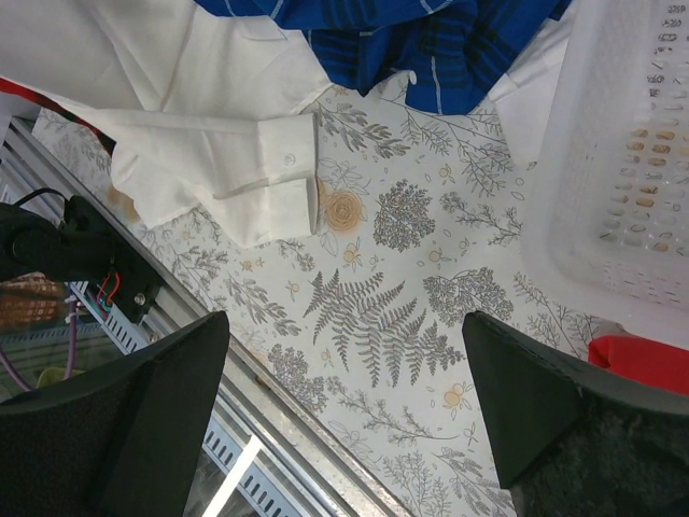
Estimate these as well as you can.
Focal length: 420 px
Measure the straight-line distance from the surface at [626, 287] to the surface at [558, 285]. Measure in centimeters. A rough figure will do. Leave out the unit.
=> 4
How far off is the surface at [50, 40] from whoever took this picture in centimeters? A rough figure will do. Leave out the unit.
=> 30
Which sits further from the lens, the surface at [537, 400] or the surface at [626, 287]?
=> surface at [626, 287]
